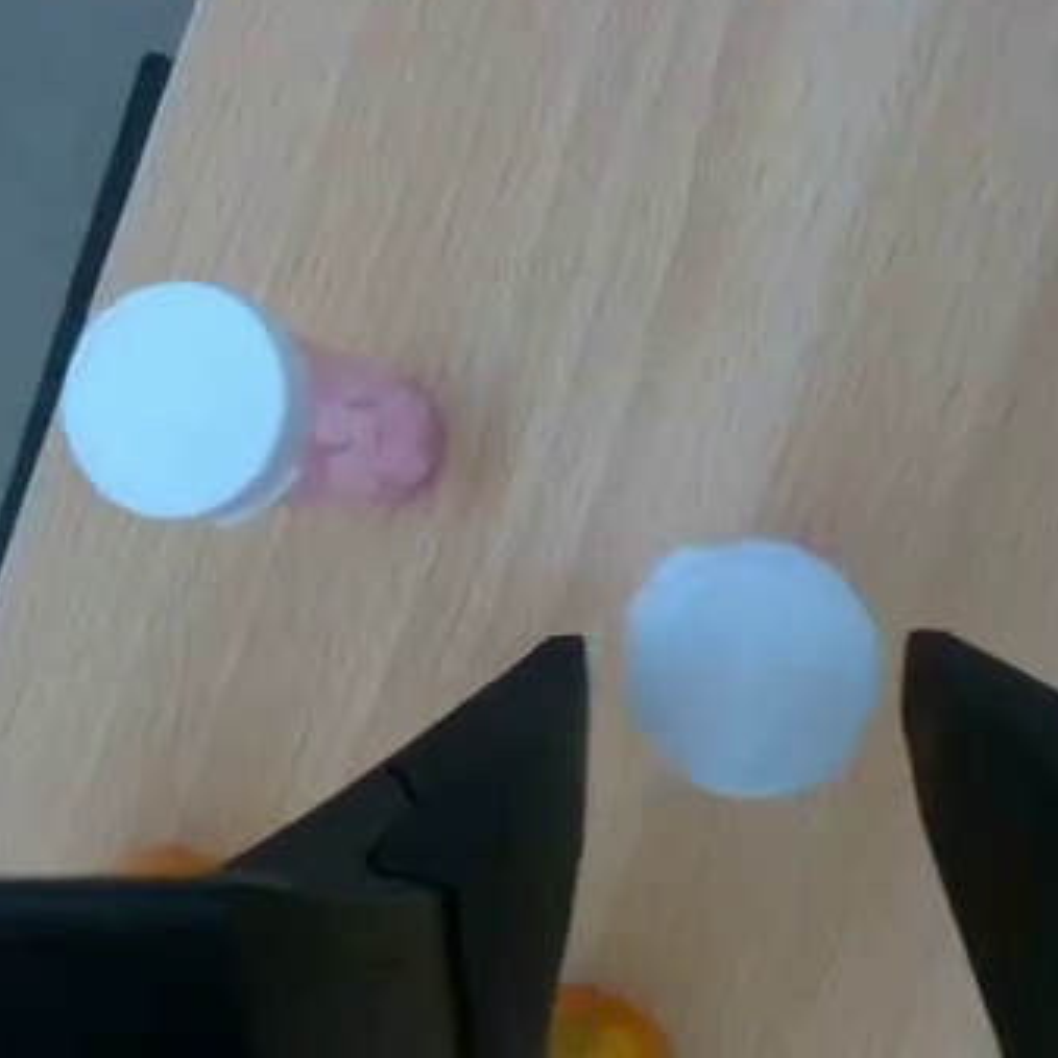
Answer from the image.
To guide a person at the camera from the small pink translucent pill bottle @ column 226, row 421 to the white cap @ column 749, row 621, do I say go right or left? Answer: right
If I want a cropped picture showing the white cap @ column 749, row 621 without the small pink translucent pill bottle @ column 226, row 421, should I cut from the left or right side? Answer: left
Which of the white cap @ column 749, row 621 or the small pink translucent pill bottle @ column 226, row 421 would a wiper moving downward from the image's top border reach sooner? Answer: the small pink translucent pill bottle
